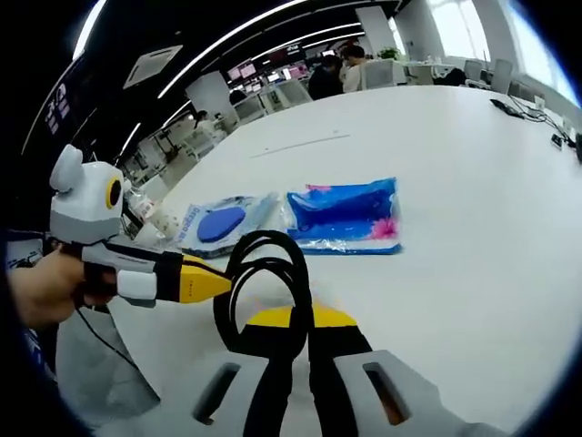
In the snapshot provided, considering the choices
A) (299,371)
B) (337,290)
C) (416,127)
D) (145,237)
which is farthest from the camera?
(145,237)

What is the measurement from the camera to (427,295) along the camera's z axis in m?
0.129

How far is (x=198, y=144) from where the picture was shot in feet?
8.241

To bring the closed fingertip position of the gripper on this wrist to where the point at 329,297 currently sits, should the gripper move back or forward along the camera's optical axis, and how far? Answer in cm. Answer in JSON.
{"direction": "forward", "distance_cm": 3.9}

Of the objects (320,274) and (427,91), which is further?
(427,91)

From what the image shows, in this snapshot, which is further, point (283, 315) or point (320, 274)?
point (320, 274)

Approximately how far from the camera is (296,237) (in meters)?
0.225

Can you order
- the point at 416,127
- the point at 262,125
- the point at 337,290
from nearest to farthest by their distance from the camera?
the point at 337,290
the point at 416,127
the point at 262,125

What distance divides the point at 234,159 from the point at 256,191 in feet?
0.976

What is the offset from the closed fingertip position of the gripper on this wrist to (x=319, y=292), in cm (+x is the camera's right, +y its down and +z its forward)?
(0.8, 1.2, 4.6)

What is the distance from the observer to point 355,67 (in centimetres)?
133.7

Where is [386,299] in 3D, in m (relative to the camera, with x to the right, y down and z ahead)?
(0.075, 0.067, 0.143)

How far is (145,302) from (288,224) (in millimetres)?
174

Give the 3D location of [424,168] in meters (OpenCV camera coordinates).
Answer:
(0.185, -0.079, 0.233)

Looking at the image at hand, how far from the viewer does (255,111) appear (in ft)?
8.396

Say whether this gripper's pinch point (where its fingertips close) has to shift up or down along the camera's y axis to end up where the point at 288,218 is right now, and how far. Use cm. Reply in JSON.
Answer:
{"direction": "up", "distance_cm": 5.9}

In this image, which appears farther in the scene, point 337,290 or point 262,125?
point 262,125

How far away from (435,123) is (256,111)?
112.63 inches

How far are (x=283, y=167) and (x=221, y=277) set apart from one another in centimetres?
29.3

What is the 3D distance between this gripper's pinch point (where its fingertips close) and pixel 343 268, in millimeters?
65

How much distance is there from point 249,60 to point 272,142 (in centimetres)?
328.2

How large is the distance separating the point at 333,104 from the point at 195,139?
8.560ft

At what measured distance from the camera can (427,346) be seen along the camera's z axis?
0.100 metres

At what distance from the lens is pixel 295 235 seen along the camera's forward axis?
0.226m

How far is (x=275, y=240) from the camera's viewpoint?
17.6cm

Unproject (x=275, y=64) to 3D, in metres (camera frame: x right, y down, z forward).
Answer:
(-0.392, -2.645, 2.388)

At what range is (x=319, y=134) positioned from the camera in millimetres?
459
